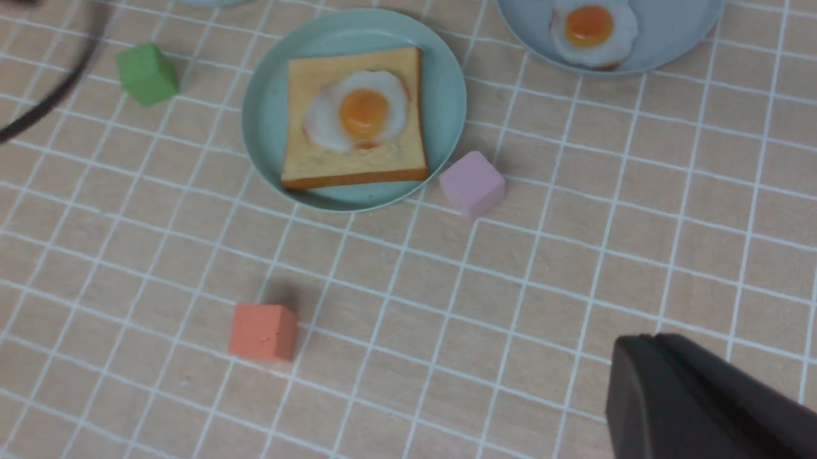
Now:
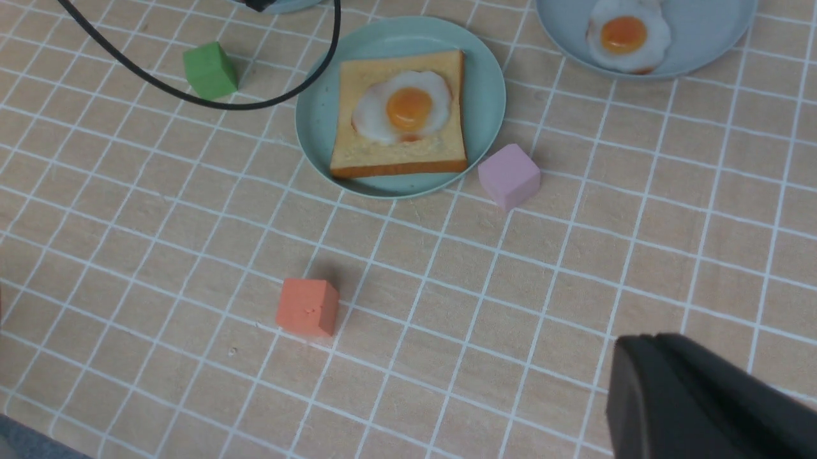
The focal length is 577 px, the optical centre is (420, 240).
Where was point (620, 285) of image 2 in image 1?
[590, 299]
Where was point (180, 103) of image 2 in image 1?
[116, 109]
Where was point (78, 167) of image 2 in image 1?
[9, 183]
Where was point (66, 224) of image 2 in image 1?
[0, 247]
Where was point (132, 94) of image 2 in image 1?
[64, 100]
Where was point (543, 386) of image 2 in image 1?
[513, 407]
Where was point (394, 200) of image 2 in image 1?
[353, 213]
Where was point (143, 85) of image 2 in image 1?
[75, 90]
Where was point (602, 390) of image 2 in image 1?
[574, 410]
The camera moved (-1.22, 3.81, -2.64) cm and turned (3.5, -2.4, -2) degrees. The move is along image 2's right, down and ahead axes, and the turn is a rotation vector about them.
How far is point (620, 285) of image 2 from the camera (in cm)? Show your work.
Same point in image 1: (590, 299)
Lens distortion: small
With the camera's turn undone = (590, 299) rotated by (-3.5, 2.4, 2) degrees = (615, 342)
Parallax in y = 342 - 285 = 57 px
Pixels from centre = 342 - 240 = 102 px
Depth = (focal length * move down - pixels from centre * move ahead) / parallax = (577 * 3.81 - 102 * (-2.64)) / 57 = (2198.37 - (-269.28)) / 57 = 2467.65 / 57 = 43.3 cm
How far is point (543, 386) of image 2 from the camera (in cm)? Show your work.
Same point in image 1: (513, 407)
Lens distortion: small
With the camera's turn undone = (513, 407) rotated by (-3.5, 2.4, 2) degrees = (533, 451)
Parallax in y = 451 - 386 = 65 px
Pixels from centre = 451 - 240 = 211 px
Depth = (focal length * move down - pixels from centre * move ahead) / parallax = (577 * 3.81 - 211 * (-2.64)) / 65 = (2198.37 - (-557.04)) / 65 = 2755.41 / 65 = 42.4 cm
